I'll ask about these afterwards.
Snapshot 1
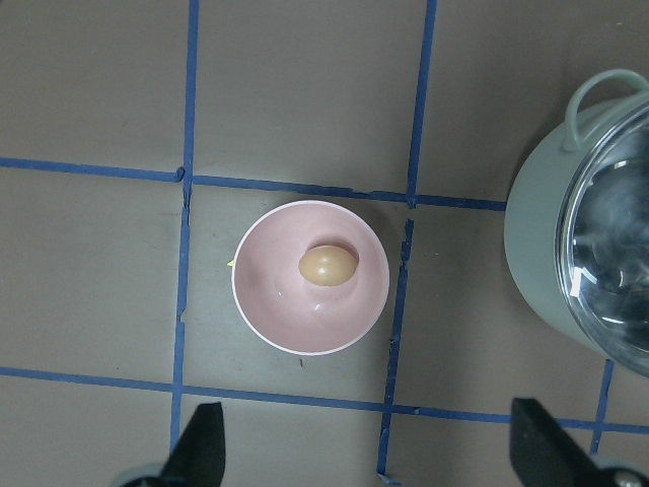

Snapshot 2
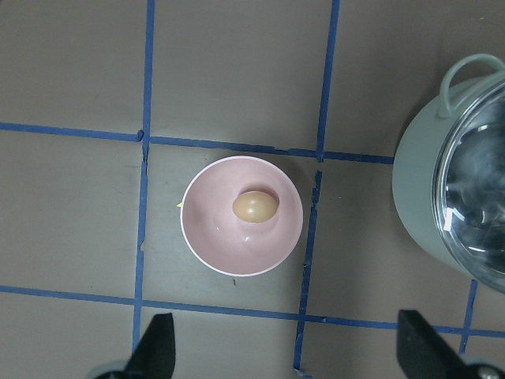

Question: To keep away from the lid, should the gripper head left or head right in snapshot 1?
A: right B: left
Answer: B

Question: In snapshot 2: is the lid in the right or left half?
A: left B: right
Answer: B

